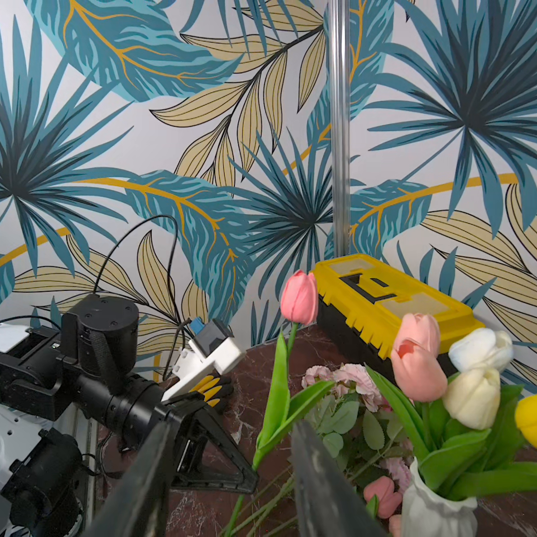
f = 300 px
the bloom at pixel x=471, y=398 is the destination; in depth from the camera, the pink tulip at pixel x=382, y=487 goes closer
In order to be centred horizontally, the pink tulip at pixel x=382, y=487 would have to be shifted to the left.
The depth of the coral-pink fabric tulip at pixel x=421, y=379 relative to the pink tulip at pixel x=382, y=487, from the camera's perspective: closer.
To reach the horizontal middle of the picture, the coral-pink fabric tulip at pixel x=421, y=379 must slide left.
